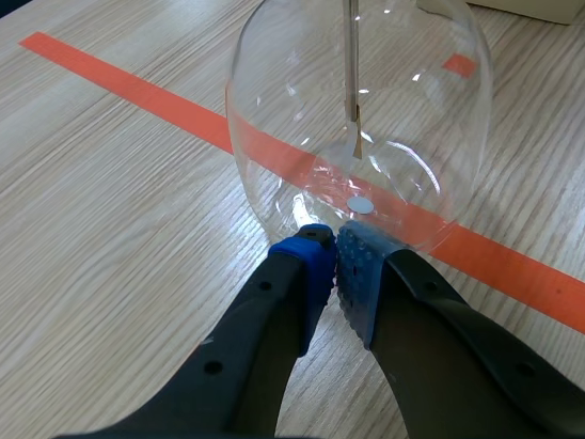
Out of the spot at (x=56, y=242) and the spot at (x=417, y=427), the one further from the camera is the spot at (x=56, y=242).
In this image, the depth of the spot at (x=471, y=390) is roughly 3 inches.
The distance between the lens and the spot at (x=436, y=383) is 3 inches.
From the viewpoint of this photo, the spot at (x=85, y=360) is 7 inches away.
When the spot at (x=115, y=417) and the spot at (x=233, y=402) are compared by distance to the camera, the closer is the spot at (x=233, y=402).
